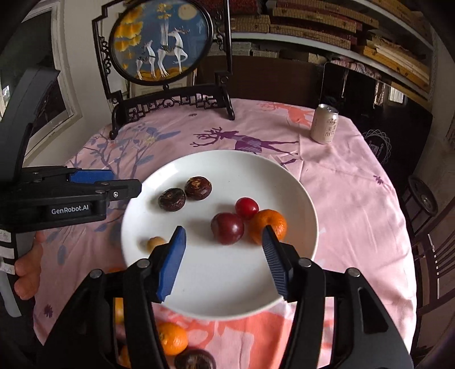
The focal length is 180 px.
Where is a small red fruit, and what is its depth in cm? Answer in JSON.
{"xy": [246, 208], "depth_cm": 21.9}
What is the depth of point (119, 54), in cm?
32.6
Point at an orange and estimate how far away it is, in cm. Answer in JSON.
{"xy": [275, 219], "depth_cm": 19.3}
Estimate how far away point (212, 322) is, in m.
0.147
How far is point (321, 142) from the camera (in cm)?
37.7
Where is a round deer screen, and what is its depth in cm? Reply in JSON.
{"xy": [162, 43], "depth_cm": 34.2}
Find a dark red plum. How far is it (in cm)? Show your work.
Pixel: (227, 228)
Opposite edges: (211, 228), (244, 228)
Size in the image = 244 - 211 = 33 px
Physical size: about 3.8 cm
Distance = focal length * physical size / size in the image = 180 * 3.8 / 33 = 20.7 cm
